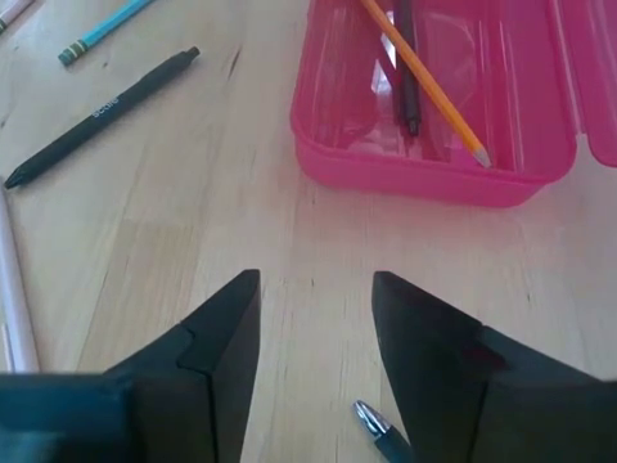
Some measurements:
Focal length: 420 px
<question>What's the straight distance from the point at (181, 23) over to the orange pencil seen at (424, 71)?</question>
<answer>It comes to 170 millimetres.</answer>
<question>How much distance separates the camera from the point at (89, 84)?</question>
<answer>It's roughly 260 millimetres from the lens.</answer>
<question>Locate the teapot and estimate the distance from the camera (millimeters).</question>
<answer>I don't see a teapot.</answer>
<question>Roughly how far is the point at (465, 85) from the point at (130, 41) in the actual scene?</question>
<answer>Just about 226 millimetres.</answer>
